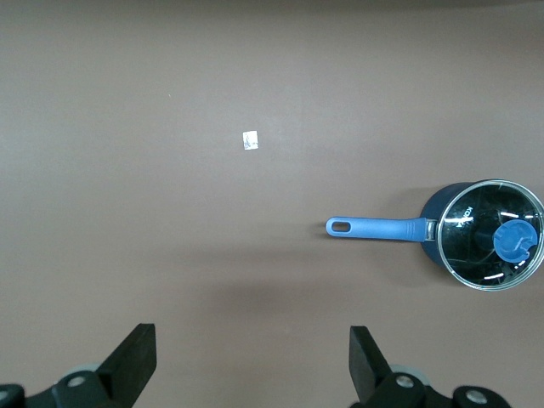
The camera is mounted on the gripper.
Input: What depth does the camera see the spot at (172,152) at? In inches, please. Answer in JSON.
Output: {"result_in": 22.7}
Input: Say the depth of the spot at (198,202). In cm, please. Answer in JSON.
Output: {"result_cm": 58.3}
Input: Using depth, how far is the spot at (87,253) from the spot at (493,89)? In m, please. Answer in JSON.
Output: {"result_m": 0.772}
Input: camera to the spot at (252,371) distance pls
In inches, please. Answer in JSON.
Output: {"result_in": 23.8}
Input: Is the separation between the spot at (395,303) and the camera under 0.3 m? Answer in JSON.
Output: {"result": false}
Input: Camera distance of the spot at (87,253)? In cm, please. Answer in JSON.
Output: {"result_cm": 59.1}
